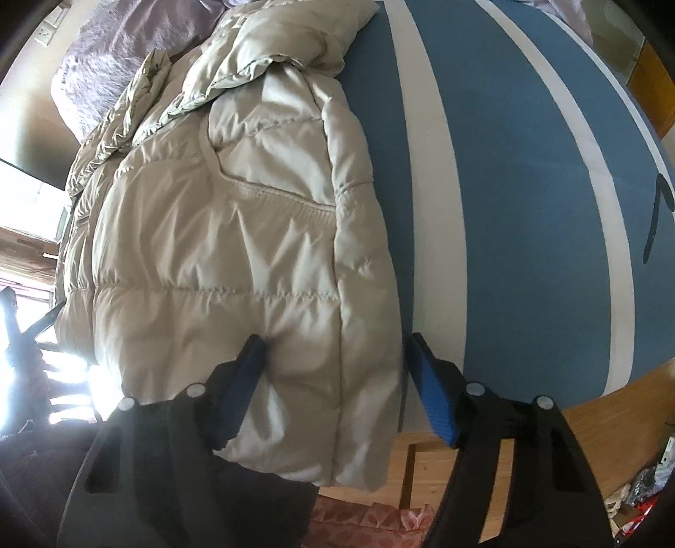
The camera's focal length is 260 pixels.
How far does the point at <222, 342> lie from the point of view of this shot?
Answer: 128 mm
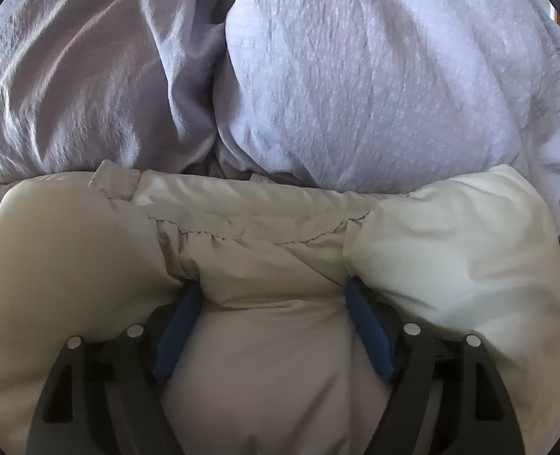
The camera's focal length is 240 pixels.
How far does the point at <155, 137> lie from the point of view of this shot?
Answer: 178 mm
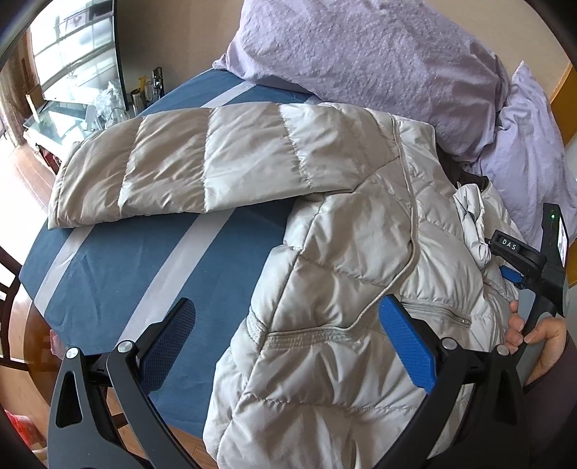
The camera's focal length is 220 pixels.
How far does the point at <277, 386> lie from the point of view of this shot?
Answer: 115 mm
